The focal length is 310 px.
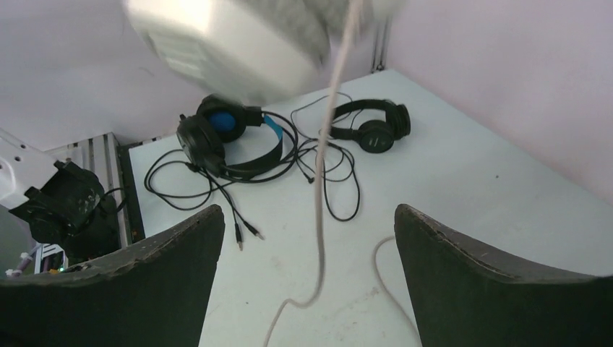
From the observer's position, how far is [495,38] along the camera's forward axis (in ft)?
1.953

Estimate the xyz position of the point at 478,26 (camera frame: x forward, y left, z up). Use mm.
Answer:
(618, -339, 296)

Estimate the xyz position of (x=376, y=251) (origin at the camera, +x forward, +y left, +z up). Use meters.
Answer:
(0.467, -0.102, -0.117)

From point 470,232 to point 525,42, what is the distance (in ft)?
1.180

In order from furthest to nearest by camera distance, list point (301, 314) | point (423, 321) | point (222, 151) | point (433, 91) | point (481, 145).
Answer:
point (433, 91), point (481, 145), point (222, 151), point (301, 314), point (423, 321)

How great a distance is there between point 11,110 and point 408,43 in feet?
2.870

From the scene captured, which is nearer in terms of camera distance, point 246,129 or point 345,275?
point 345,275

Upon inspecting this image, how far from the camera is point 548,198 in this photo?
530 millimetres

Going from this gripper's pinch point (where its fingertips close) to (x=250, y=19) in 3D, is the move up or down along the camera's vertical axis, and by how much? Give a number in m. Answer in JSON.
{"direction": "up", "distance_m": 0.084}

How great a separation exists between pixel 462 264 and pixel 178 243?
8.4 cm

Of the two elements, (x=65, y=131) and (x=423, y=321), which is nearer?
(x=423, y=321)

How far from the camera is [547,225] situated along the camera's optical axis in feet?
1.616

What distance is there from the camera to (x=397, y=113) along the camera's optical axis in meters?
0.613

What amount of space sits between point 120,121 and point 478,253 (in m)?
0.776

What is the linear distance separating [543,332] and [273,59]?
13.2cm

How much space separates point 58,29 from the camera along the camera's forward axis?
541mm

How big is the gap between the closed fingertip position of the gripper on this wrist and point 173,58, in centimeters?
10.6

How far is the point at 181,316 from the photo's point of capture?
0.331ft

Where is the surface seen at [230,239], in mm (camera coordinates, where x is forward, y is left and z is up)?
(490, 124, -103)

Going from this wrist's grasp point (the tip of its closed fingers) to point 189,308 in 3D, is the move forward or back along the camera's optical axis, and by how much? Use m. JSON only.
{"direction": "back", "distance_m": 0.041}

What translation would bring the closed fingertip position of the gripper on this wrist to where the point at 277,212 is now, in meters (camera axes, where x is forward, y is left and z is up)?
(0.375, 0.053, -0.046)

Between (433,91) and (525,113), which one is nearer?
(525,113)

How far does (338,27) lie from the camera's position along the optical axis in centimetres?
14.6

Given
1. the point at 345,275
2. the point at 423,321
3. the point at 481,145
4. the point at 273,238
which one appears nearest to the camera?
the point at 423,321

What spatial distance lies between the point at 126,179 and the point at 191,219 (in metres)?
0.577

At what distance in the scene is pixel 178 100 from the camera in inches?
28.32

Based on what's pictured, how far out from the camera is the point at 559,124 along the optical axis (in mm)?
548
